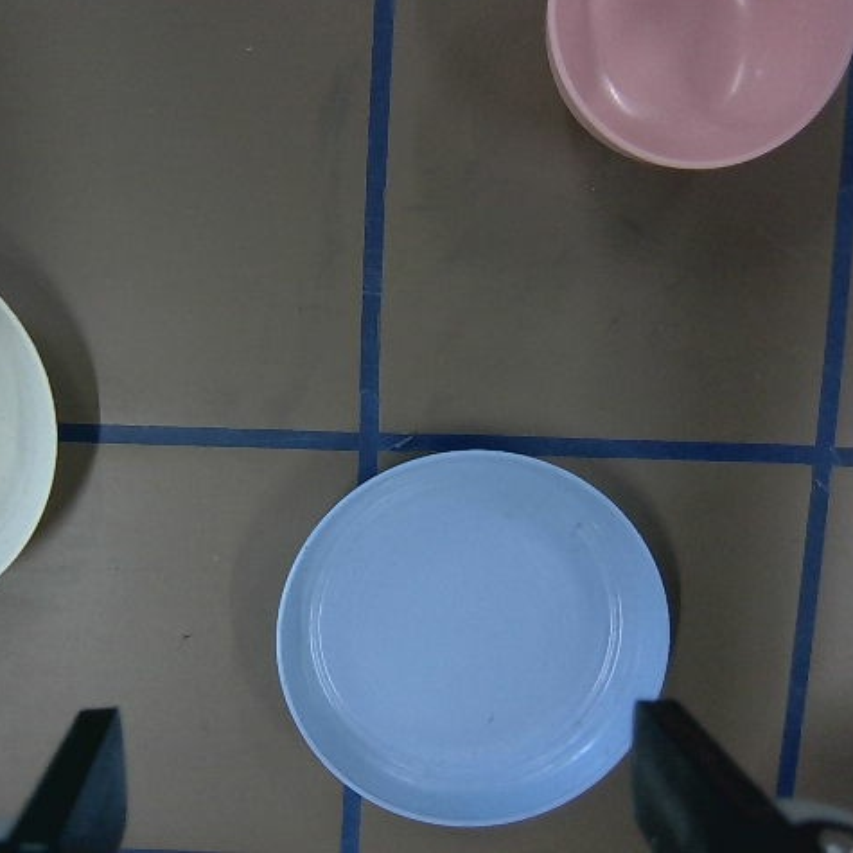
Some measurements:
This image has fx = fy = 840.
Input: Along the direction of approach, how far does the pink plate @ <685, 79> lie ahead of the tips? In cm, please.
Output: 27.1cm.
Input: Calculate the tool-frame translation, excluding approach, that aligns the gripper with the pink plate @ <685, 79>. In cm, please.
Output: 17.0cm to the right, 19.6cm up.
